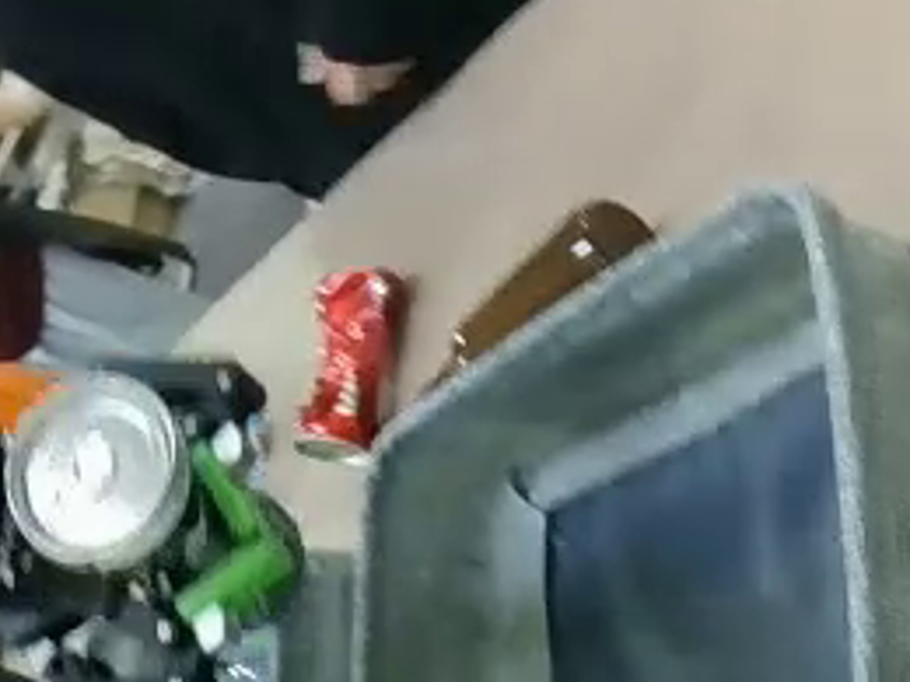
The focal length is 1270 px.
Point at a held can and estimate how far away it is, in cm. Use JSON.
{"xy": [96, 473], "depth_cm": 36.4}
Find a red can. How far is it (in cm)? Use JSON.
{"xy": [358, 361], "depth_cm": 79.1}
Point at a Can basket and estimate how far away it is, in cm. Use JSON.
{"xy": [684, 599], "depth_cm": 51.9}
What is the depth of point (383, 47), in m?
0.806
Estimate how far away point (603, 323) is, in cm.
49.5
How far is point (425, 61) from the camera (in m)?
0.862
